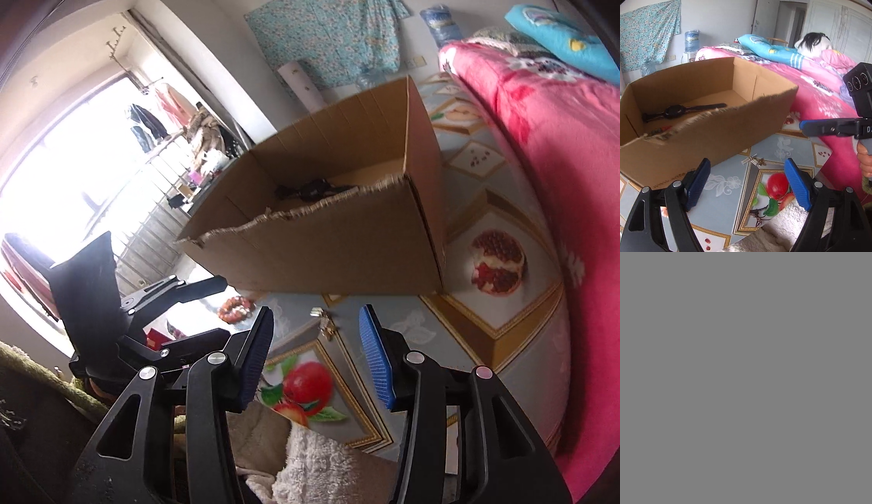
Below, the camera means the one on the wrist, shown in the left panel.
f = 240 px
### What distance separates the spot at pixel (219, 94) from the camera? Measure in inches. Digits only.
61.2

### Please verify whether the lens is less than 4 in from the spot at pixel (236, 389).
yes

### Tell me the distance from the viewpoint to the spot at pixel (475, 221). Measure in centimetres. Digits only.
18.3

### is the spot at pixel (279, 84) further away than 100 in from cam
no

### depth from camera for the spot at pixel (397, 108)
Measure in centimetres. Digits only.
24.6

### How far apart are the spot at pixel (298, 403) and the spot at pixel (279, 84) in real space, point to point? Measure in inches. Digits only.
95.5

